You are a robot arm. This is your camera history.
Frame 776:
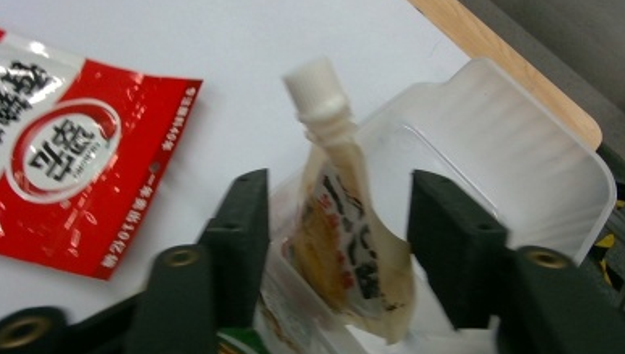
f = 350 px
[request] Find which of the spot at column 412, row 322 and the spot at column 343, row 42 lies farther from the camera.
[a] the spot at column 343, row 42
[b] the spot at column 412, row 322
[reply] [a] the spot at column 343, row 42
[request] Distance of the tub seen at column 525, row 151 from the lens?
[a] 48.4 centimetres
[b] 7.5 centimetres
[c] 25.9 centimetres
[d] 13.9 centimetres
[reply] [c] 25.9 centimetres
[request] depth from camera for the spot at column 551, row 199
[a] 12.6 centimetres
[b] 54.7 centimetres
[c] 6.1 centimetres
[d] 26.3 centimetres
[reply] [d] 26.3 centimetres
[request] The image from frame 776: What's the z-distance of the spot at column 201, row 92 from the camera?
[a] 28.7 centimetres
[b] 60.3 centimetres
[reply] [a] 28.7 centimetres
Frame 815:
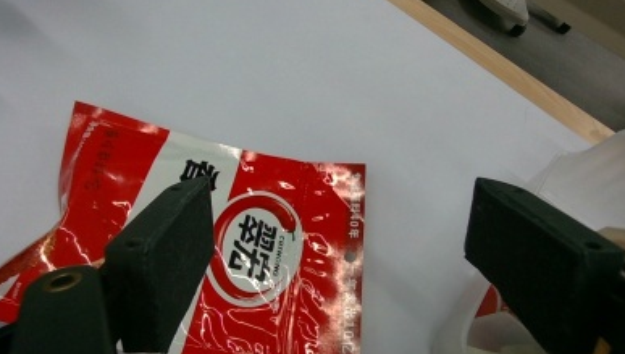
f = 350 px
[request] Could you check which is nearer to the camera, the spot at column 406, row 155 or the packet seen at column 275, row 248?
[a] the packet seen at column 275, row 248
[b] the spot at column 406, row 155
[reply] [a] the packet seen at column 275, row 248
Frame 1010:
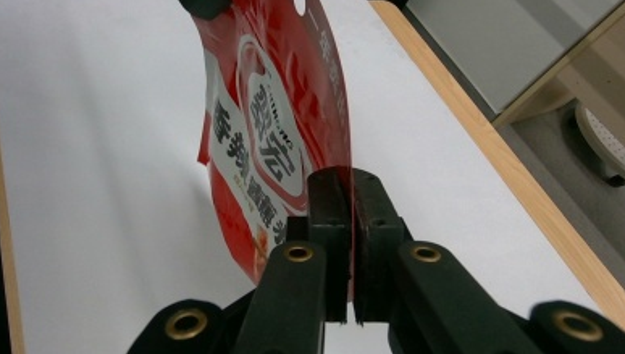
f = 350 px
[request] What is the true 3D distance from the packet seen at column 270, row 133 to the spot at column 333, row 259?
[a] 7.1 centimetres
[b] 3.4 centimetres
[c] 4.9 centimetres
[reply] [a] 7.1 centimetres
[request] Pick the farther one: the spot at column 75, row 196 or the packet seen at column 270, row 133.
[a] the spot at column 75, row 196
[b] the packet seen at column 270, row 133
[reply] [a] the spot at column 75, row 196
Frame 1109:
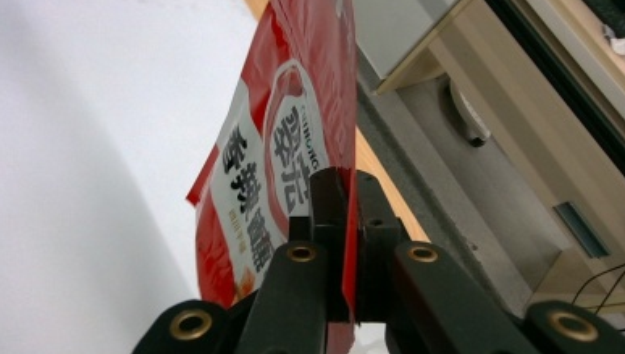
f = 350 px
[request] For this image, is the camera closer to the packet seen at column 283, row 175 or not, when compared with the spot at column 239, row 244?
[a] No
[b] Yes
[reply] [b] Yes
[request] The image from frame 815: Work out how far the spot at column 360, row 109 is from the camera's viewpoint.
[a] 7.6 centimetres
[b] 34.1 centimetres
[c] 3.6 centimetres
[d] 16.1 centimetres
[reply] [b] 34.1 centimetres
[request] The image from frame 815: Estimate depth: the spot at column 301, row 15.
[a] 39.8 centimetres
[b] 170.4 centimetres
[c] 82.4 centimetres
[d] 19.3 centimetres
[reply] [a] 39.8 centimetres
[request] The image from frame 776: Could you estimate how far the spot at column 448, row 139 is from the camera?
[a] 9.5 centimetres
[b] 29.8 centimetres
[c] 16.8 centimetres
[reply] [b] 29.8 centimetres
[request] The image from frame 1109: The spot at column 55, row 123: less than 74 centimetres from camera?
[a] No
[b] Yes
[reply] [b] Yes
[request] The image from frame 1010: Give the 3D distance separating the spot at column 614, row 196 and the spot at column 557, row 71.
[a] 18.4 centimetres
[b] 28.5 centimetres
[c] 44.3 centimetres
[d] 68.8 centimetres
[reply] [d] 68.8 centimetres
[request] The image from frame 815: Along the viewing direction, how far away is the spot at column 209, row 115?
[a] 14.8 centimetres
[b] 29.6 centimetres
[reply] [b] 29.6 centimetres
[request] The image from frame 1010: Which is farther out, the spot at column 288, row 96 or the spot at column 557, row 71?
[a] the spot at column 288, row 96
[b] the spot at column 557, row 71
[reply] [b] the spot at column 557, row 71
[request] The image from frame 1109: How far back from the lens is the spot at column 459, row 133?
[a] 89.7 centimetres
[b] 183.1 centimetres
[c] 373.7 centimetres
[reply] [b] 183.1 centimetres
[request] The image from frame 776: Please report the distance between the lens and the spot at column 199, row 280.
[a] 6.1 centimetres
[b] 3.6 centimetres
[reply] [a] 6.1 centimetres
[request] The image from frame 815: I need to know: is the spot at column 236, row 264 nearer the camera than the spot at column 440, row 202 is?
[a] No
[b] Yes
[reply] [b] Yes
